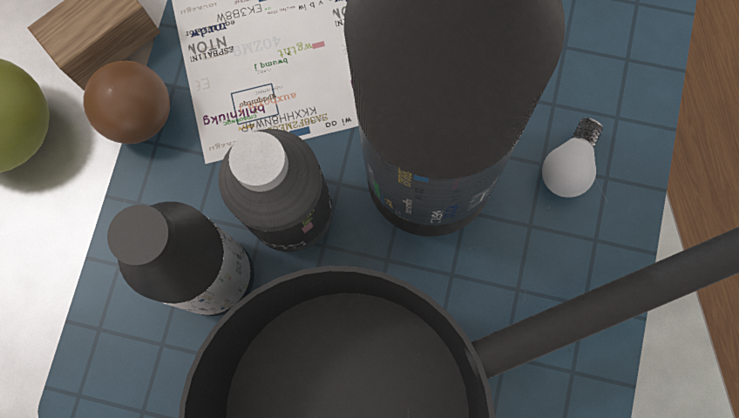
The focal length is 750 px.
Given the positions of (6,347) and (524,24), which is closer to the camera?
(524,24)

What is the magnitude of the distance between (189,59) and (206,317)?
0.623ft

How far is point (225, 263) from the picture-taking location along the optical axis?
0.428 meters

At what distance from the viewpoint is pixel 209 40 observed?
21.76 inches

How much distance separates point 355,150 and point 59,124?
8.55 inches

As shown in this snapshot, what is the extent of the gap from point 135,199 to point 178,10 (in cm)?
14.8

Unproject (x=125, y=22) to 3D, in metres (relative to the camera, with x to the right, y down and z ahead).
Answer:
(-0.169, -0.129, 0.517)

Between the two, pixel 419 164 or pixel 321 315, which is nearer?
pixel 419 164

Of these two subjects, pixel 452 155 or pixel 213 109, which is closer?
pixel 452 155

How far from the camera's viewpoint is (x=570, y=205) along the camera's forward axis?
0.516 metres

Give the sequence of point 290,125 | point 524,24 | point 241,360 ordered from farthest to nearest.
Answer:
1. point 290,125
2. point 241,360
3. point 524,24

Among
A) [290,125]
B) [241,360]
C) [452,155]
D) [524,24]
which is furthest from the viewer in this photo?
[290,125]

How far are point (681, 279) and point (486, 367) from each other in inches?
4.37

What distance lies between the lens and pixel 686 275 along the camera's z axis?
0.387 metres

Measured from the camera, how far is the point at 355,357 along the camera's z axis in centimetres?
49.5

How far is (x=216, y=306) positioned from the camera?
0.467m

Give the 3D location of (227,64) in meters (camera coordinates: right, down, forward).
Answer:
(-0.104, -0.106, 0.548)

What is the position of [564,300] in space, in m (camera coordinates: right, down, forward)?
(0.131, 0.061, 0.502)

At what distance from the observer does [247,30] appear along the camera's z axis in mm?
553

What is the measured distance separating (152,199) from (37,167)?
9.0cm

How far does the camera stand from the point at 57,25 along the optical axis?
20.21 inches

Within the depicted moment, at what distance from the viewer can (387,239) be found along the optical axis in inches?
20.29

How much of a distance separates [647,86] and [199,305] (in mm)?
344
